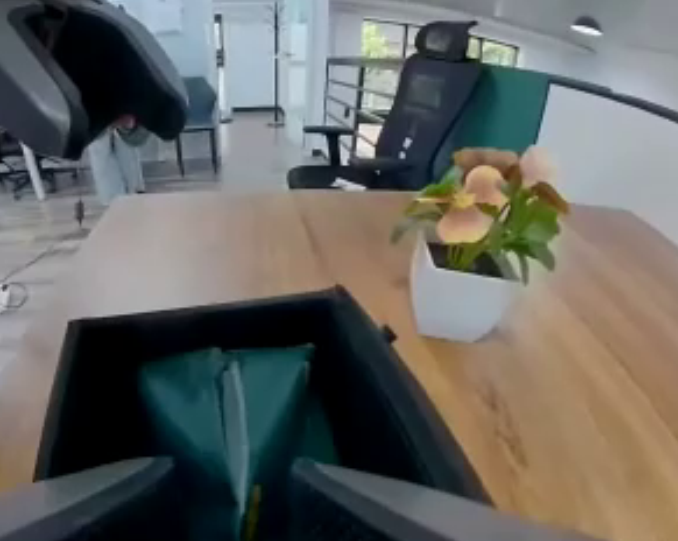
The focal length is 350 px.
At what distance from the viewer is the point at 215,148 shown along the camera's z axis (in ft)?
10.189

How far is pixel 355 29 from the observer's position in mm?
4768

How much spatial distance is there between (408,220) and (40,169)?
3.299 m

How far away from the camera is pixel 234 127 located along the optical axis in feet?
15.384

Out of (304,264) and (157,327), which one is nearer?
(157,327)

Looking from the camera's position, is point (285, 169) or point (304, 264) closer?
point (304, 264)

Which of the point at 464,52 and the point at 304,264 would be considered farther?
the point at 464,52

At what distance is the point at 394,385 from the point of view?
12.8 centimetres

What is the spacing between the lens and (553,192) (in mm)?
218

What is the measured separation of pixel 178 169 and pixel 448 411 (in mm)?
3376

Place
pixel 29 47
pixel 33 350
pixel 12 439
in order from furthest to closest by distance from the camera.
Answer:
1. pixel 33 350
2. pixel 12 439
3. pixel 29 47

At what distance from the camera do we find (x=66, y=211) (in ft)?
6.847

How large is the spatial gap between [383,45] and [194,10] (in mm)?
3206

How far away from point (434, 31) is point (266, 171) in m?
2.043

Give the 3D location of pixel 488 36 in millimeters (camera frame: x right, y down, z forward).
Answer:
(2435, -3531, 4957)

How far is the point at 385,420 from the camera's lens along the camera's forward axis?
4.81 inches

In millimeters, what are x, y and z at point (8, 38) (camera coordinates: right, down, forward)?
(-125, -100, 87)

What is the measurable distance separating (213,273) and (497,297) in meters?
0.243

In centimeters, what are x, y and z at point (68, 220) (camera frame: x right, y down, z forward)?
(-185.5, -38.8, 197.3)

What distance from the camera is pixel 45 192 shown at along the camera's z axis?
2.304 m

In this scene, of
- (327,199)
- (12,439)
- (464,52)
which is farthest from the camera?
(464,52)

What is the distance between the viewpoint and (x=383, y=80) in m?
2.831

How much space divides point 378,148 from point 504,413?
1.648 metres
